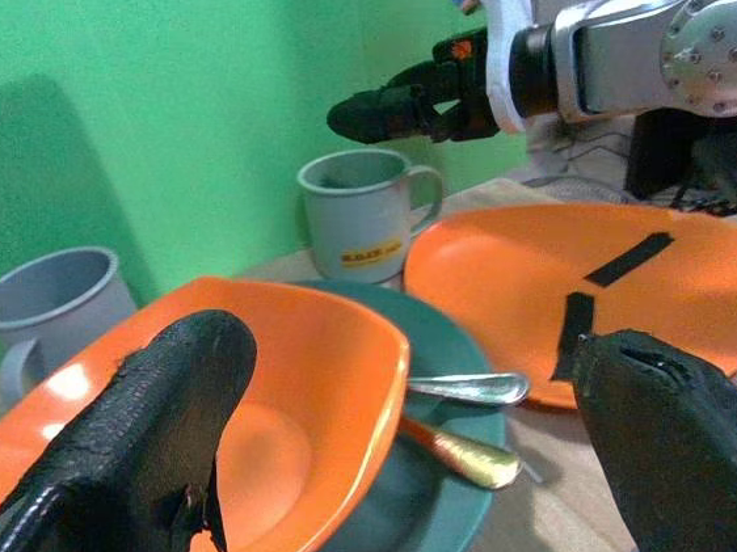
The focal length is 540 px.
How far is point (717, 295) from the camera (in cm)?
32.7
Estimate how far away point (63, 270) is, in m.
0.36
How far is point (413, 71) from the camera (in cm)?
31.8
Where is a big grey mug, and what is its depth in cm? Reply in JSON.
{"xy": [359, 192], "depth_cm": 36.6}
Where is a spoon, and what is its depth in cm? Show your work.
Pixel: (508, 388)
Opposite edges: (420, 392), (529, 388)
Span in pixels = √((529 - 420)² + (392 - 388)²) = 109 px
Physical span ≈ 5.2 cm
Distance from the camera = focal length × physical span / span in pixels = 540 × 5.2 / 109 = 25.8 cm
